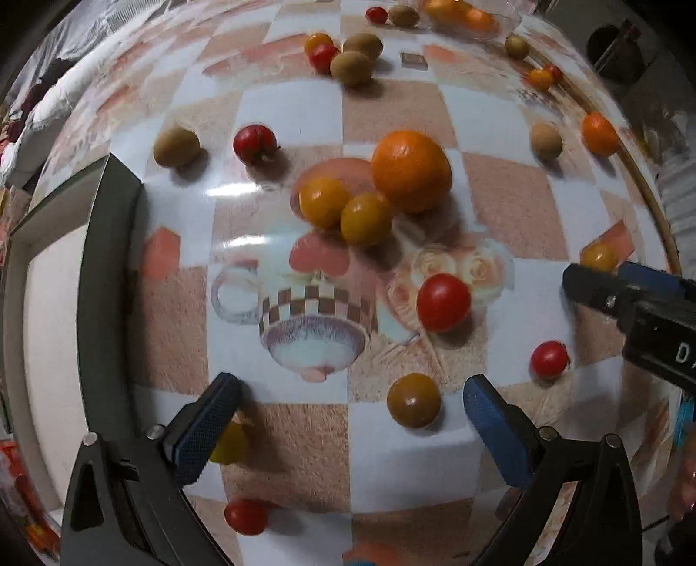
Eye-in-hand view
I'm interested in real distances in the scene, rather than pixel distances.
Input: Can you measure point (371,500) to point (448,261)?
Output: About 12.2 centimetres, straight-line.
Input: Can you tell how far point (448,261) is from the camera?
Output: It's about 11.9 centimetres away.
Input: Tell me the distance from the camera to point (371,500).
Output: Looks like 10.4 centimetres.
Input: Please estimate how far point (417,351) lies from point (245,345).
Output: I get 7.7 centimetres.
